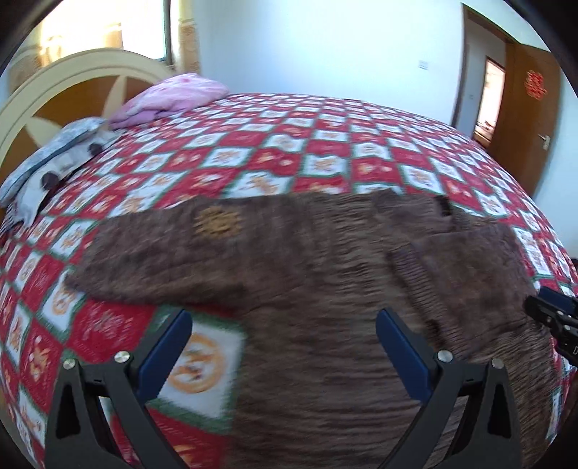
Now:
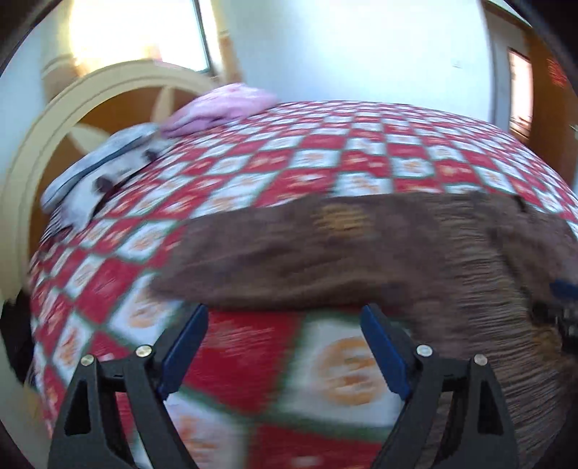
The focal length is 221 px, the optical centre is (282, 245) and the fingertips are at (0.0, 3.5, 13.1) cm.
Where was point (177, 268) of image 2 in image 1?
[87, 265]
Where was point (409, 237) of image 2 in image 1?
[281, 240]
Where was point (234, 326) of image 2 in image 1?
[111, 315]
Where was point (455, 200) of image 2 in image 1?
[353, 201]
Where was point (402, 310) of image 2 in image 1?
[244, 313]
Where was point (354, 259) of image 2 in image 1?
[215, 261]
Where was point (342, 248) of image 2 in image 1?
[207, 250]
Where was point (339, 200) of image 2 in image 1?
[226, 201]
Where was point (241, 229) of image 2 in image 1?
[137, 230]
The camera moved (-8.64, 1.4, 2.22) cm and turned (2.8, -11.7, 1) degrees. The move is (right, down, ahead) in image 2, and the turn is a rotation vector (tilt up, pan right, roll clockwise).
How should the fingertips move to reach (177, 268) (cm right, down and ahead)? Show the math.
Same point in image 1: (87, 265)
Lens distortion: too large to triangulate
Depth ≈ 21.0 cm
Right of the camera ≈ -10.8 cm
Down from the camera ≈ 2.4 cm
From the fingertips = (right, down, depth) - fingertips = (-10.8, 2.4, 21.0) - (0.0, 3.5, 13.1) = (-10.8, -1.1, 7.9) cm
Would closing now pinch that exact spot? no
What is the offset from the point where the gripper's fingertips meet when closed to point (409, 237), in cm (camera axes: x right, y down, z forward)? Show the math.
Same point in image 1: (281, 240)
Lens distortion: too large to triangulate
Depth ≈ 19.8 cm
Right of the camera ≈ 12.9 cm
Down from the camera ≈ -0.8 cm
From the fingertips = (right, down, depth) - fingertips = (12.9, -0.8, 19.8) - (0.0, 3.5, 13.1) = (12.9, -4.3, 6.7) cm
Would closing now pinch that exact spot? no
